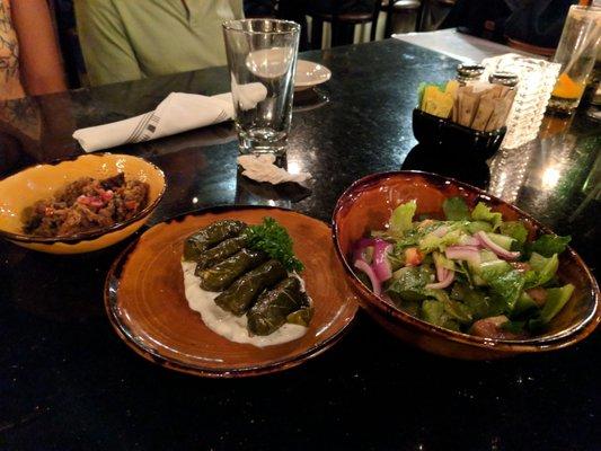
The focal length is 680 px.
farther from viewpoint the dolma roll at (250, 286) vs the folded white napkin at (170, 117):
folded white napkin
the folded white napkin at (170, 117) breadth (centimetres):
4.5
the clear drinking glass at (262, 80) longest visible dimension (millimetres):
146
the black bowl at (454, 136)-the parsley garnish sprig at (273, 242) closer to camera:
parsley garnish sprig
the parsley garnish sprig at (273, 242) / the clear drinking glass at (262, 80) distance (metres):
0.257
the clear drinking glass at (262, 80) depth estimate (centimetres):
73.7
